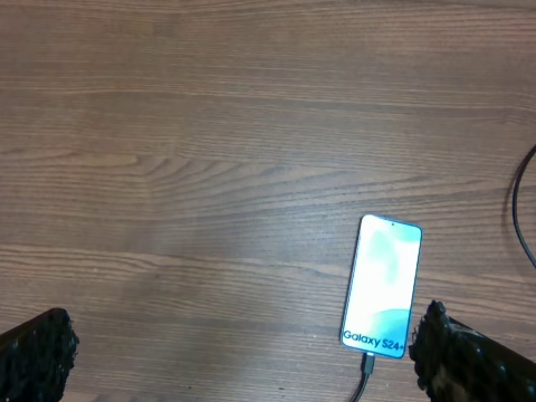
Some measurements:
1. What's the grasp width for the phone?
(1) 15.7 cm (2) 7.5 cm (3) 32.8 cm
(2)
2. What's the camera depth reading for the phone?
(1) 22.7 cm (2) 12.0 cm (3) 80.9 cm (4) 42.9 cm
(4)
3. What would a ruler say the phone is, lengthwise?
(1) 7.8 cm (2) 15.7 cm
(2)
